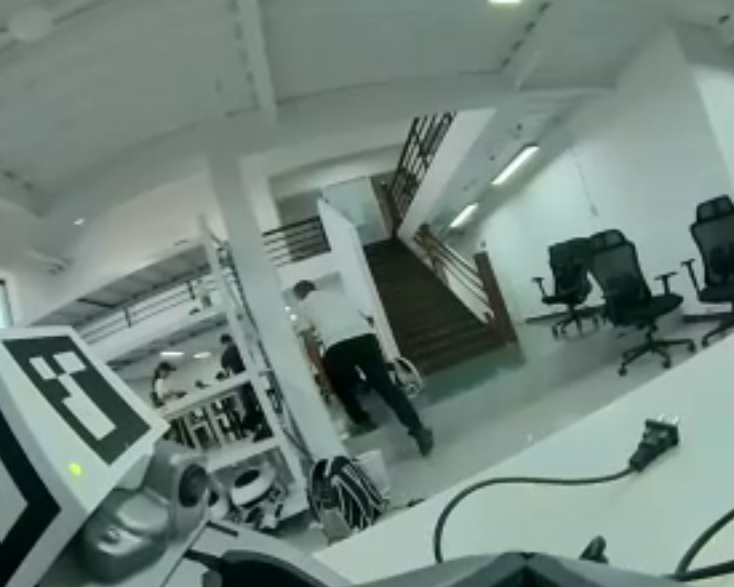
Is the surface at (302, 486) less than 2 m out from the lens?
Nope

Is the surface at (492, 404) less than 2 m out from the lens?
Nope

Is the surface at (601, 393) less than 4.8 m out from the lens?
Yep

